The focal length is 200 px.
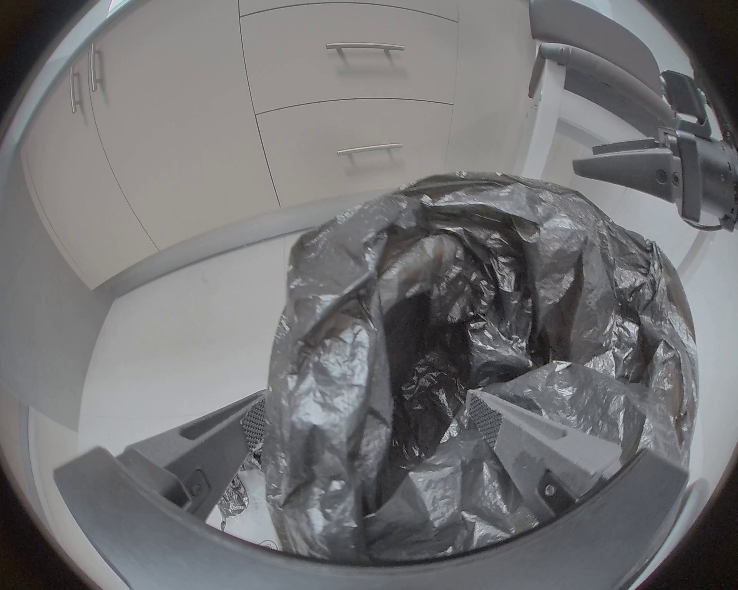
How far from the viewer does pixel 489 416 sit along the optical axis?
6.8cm

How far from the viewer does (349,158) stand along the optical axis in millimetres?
405

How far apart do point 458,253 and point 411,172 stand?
1.583 feet

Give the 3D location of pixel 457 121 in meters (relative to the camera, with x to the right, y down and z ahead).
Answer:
(0.231, -0.446, 0.381)

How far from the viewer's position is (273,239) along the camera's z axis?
1.808ft

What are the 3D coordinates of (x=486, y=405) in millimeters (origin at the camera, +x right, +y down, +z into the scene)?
(51, 48, 71)

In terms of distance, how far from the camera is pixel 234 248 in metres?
0.534

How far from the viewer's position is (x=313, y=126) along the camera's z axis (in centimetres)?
32.7

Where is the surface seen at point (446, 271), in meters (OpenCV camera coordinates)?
(0.043, -0.013, 0.103)

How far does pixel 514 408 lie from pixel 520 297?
0.215 feet

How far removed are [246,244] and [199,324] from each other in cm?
28.3

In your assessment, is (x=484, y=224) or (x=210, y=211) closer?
(x=484, y=224)

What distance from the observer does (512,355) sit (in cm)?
9.9

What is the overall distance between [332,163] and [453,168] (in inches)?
13.58

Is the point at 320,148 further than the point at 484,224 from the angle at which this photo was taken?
Yes

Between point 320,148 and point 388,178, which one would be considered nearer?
point 320,148

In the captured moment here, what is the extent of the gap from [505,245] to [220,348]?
1.483ft

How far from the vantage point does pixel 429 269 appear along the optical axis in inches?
3.83

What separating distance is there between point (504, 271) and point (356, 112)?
45.1 cm

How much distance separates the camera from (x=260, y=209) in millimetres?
428

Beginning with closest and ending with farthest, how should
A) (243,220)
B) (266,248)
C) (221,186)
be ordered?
(221,186)
(243,220)
(266,248)

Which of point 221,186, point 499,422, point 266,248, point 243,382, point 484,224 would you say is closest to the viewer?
point 499,422

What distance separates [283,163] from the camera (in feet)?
1.203
